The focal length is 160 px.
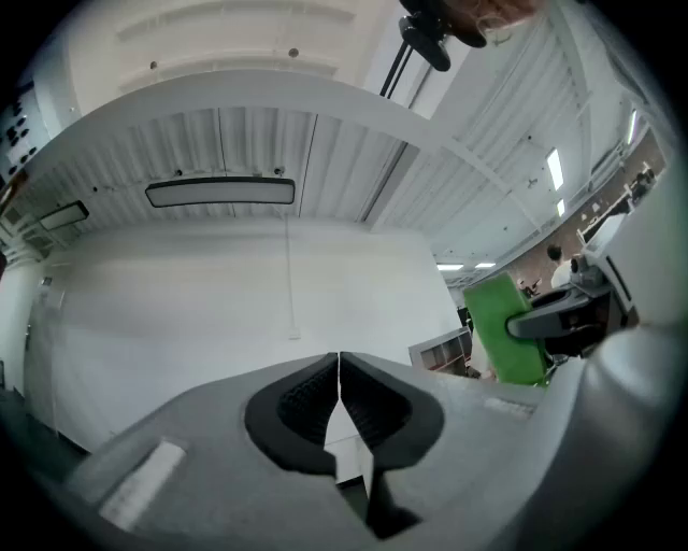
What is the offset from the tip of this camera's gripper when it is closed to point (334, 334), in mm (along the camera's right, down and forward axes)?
(-55, 439, 1163)

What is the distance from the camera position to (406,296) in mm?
1674

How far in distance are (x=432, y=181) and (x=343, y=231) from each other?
1.213m

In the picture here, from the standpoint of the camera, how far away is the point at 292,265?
4.774ft

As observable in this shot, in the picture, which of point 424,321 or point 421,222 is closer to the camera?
point 424,321

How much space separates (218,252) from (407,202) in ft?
7.052

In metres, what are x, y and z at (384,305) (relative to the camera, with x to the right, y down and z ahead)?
(0.423, 0.307, 1.534)

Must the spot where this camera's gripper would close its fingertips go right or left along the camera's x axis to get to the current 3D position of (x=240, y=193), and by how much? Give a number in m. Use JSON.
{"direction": "left", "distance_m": 0.709}

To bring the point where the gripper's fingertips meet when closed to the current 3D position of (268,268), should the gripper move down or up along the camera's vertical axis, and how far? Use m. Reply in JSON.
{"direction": "up", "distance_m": 0.098}

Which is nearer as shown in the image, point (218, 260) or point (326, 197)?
point (218, 260)

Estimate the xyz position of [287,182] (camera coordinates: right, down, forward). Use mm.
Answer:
(-365, -628, 1008)

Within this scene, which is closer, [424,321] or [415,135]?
[415,135]

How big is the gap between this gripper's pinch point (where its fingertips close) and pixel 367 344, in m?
1.330

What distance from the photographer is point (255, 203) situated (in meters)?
1.478

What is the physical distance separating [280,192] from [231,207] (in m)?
0.782

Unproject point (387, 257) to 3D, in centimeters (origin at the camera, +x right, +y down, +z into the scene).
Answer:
(54.7, -18.5, 185.3)

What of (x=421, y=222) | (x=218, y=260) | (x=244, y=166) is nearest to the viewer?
(x=244, y=166)

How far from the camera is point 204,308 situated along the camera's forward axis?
41.24 inches

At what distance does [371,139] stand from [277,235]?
1.242 metres

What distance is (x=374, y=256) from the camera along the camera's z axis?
70.68 inches

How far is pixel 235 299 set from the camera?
1.163m

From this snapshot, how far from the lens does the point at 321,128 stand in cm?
100.8

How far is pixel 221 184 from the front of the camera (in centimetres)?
86.5

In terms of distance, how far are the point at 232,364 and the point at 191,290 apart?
69.9 cm

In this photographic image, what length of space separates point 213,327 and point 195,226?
1.091 metres

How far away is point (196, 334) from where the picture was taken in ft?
3.089

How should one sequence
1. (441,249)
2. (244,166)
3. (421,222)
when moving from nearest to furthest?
1. (244,166)
2. (421,222)
3. (441,249)
